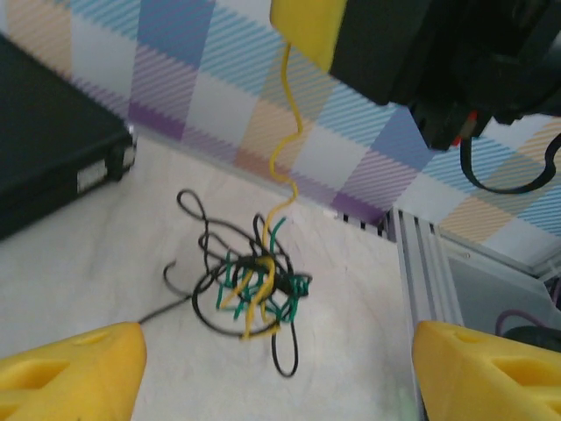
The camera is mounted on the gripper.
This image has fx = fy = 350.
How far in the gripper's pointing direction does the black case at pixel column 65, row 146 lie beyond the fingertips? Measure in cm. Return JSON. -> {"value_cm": 23.2}
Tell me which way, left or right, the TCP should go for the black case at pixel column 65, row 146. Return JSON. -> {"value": "left"}
